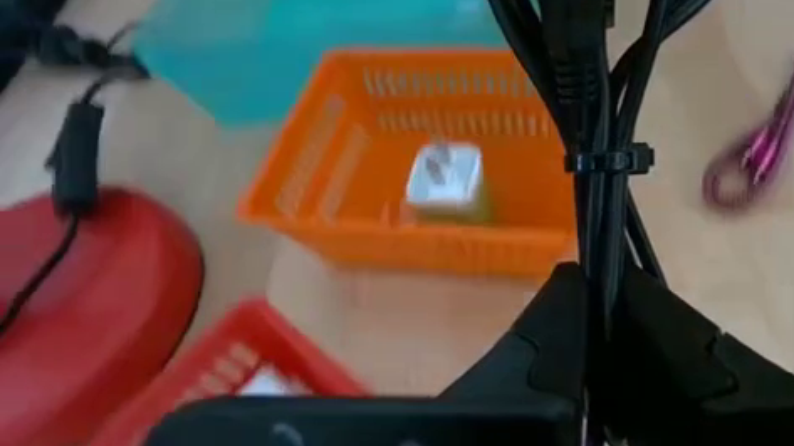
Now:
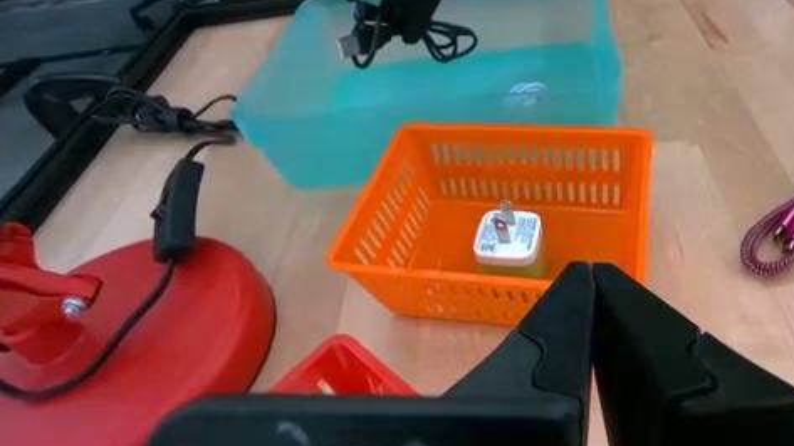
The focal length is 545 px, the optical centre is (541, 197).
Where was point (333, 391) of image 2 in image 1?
[249, 356]
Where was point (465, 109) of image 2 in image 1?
[398, 32]
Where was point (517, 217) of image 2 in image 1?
[454, 157]
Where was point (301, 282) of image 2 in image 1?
[230, 231]
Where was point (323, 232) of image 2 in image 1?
[253, 174]
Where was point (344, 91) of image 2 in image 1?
[276, 13]
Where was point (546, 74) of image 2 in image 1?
out of view
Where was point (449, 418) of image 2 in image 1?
on the gripper
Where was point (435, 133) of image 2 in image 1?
[364, 61]
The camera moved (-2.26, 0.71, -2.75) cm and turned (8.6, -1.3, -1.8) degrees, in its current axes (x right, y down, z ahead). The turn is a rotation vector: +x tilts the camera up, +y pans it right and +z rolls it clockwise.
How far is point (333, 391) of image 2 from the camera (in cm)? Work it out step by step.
In image 1: (249, 356)
Lens distortion: small
Without the rotation = (249, 356) rotated by (-8.6, 1.3, 1.8) degrees = (243, 437)
Shift in x = 243 - 333 = -90 px
Pixels from centre = 243 - 541 = -298 px
Depth = (focal length * move right - pixels from centre * move ahead) / shift = (545 * (-2.26) - (-298) * (-2.75)) / (-90) = (-1231.7 - 819.5) / (-90) = -2051.2 / (-90) = 22.8 cm
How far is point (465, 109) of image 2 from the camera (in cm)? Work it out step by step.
In image 1: (398, 32)
Lens distortion: small
Without the rotation = (398, 32) rotated by (-8.6, 1.3, 1.8) degrees = (419, 115)
Shift in x = 419 - 465 = -46 px
Pixels from centre = 419 - 541 = -122 px
Depth = (focal length * move right - pixels from centre * move ahead) / shift = (545 * (-2.26) - (-122) * (-2.75)) / (-46) = (-1231.7 - 335.5) / (-46) = -1567.2 / (-46) = 34.1 cm
